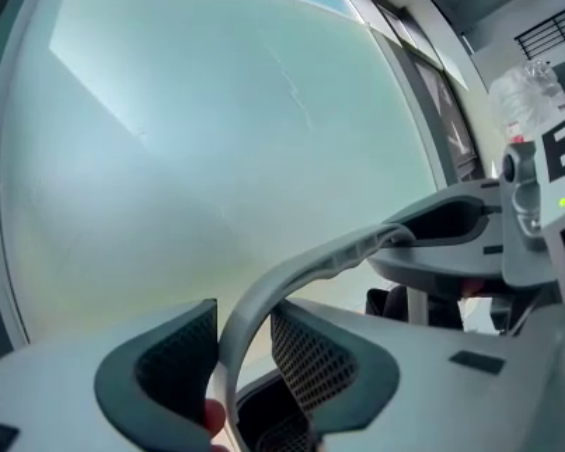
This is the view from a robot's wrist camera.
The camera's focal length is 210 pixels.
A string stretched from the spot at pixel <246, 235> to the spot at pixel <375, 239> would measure 14.1 in.
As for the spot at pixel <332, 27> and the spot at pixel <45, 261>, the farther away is the spot at pixel <332, 27>.
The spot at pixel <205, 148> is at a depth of 16.6 in.
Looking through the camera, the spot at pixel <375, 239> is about 5.3 in away.
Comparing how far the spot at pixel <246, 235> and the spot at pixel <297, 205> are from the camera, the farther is the spot at pixel <297, 205>.
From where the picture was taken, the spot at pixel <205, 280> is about 16.2 in away.
